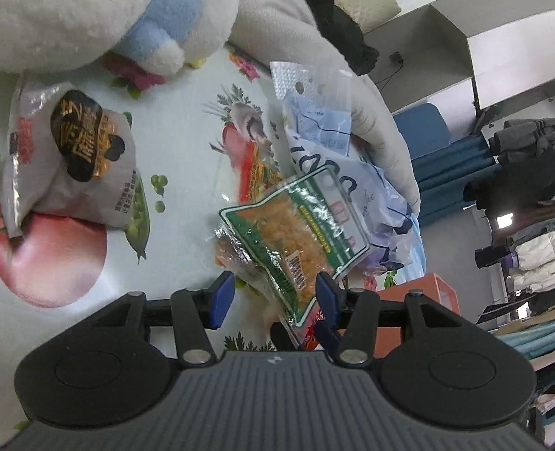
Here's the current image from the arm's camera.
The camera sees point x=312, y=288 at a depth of 8.0 inches.
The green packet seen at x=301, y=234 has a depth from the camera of 8.9 inches.
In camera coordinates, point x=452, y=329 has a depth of 2.5 inches.
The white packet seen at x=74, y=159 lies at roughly 3.4 inches from the camera.
